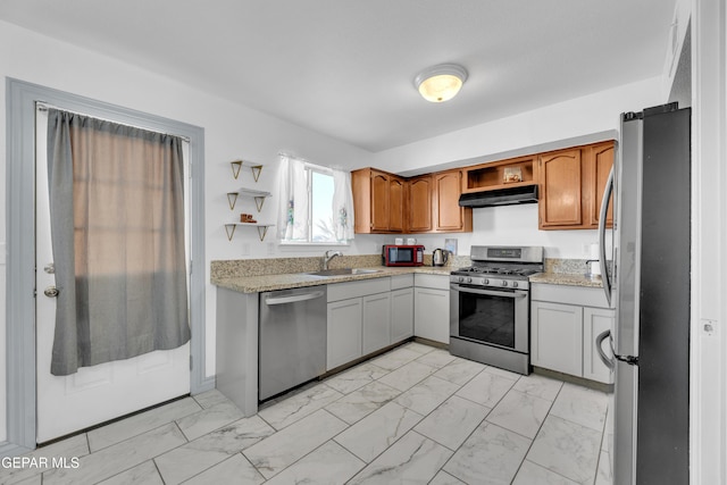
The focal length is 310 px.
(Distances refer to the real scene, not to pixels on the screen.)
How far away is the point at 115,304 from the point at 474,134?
3.61 metres

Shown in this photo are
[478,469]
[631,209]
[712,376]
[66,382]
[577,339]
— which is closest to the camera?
[712,376]

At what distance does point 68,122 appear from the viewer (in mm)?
1931

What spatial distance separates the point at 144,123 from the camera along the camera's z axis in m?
2.25

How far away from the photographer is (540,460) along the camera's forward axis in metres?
1.71

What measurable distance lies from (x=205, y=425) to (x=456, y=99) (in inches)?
128

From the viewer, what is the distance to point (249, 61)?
219cm

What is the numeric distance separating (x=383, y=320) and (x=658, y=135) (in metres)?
2.62

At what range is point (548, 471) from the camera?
63.7 inches

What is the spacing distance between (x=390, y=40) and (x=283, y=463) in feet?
8.57

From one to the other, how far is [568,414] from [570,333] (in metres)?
0.71

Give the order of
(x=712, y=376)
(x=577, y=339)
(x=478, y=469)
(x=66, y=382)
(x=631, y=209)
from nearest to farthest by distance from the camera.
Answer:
(x=712, y=376), (x=631, y=209), (x=478, y=469), (x=66, y=382), (x=577, y=339)

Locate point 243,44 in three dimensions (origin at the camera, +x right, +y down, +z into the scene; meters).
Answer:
(-0.78, -1.29, 2.00)

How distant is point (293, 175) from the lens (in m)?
3.25

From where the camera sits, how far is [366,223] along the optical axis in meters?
3.82

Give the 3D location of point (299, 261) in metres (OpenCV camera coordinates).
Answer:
(-0.69, 0.21, 3.27)

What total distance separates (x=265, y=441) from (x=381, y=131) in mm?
3134

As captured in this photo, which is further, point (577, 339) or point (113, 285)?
point (577, 339)

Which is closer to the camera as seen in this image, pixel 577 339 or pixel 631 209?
pixel 631 209

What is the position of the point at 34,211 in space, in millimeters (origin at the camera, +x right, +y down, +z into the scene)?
(-1963, -183, 1826)

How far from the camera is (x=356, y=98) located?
9.05 ft

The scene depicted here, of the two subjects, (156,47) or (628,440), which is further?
(156,47)

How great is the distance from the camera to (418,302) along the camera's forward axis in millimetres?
3633
